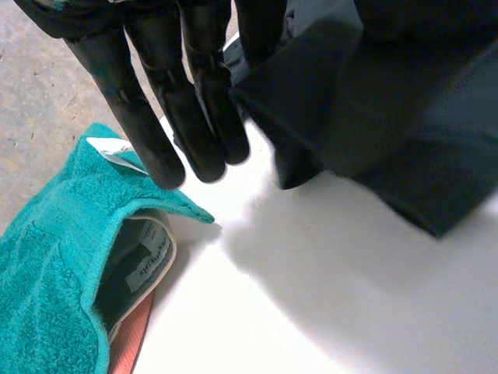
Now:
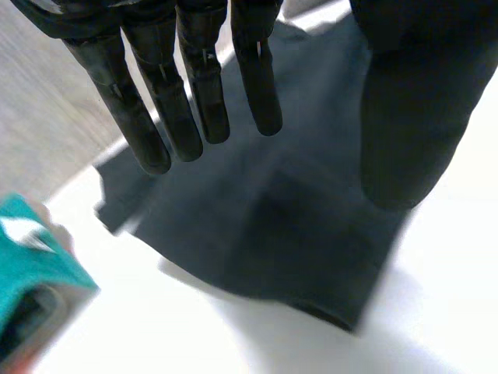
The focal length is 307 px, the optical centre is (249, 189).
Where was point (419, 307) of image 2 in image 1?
out of view
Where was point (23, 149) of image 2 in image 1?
[99, 101]
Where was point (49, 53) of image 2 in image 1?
out of view
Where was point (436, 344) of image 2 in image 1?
out of view
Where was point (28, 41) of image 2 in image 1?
out of view
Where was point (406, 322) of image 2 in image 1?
out of view
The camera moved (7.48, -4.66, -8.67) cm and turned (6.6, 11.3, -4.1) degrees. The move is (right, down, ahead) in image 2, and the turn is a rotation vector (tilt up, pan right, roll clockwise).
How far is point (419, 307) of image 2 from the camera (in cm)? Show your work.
In image 1: out of view, so can't triangulate
Depth ≈ 22.2 cm
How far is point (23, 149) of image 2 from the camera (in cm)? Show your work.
In image 1: (99, 101)
Lens distortion: small
Corrected for the turn = (99, 101) rotated by (-6.6, -11.3, 4.1) degrees = (28, 116)
Shift in y = 116 - 149 = -33 px
Pixels from centre = 116 - 189 = -73 px
Depth = (focal length · move down - pixels from centre · move ahead) / shift = (307 · (-4.66) - (-73) · (-8.67)) / (-33) = (-1430.62 - 632.91) / (-33) = -2063.53 / (-33) = 62.5 cm
